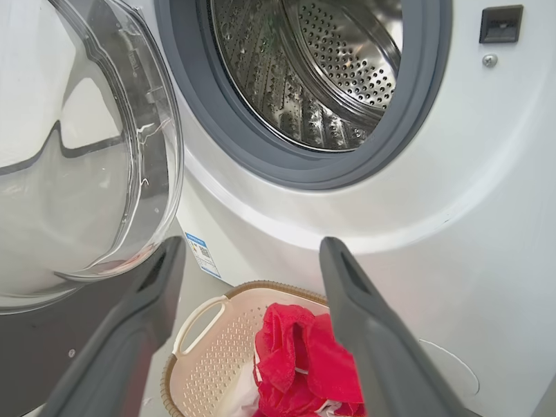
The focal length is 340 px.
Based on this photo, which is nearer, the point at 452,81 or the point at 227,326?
the point at 452,81

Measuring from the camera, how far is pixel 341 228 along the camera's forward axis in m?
0.411

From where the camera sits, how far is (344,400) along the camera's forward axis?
1.300 feet

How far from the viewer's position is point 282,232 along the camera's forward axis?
1.554 feet

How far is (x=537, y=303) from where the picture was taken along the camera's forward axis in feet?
0.998

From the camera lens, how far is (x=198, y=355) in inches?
18.32

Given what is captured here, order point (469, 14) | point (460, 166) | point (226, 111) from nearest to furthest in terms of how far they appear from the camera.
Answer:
point (469, 14), point (460, 166), point (226, 111)

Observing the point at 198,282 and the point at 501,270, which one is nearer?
the point at 501,270

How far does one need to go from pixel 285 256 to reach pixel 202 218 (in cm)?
17.7

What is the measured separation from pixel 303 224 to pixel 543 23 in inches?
11.99

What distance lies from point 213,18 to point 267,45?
186 mm

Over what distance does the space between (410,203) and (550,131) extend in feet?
0.418

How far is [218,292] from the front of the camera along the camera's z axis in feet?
2.317

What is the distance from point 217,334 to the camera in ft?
1.626

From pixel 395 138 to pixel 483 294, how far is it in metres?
0.165

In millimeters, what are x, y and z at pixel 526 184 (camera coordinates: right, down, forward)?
(173, -17, 252)

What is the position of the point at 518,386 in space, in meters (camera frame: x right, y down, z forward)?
(0.245, 0.183, 0.375)

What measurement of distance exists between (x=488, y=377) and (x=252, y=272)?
0.342m

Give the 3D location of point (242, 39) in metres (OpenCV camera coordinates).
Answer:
(-0.062, -0.294, 0.566)

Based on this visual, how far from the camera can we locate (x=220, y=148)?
1.545 feet

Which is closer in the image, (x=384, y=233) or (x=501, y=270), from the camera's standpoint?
(x=501, y=270)

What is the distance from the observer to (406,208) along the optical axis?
340 mm

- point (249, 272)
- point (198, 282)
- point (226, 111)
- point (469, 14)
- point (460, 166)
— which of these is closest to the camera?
point (469, 14)
